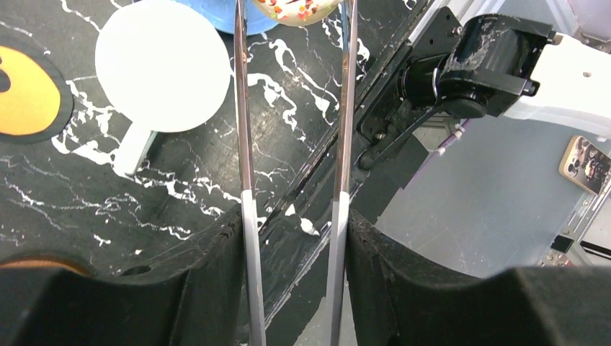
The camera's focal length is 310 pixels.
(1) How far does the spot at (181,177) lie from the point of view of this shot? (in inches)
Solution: 12.5 inches
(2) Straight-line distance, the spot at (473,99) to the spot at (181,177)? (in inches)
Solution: 11.5 inches
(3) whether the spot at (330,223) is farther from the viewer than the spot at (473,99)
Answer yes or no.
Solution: yes
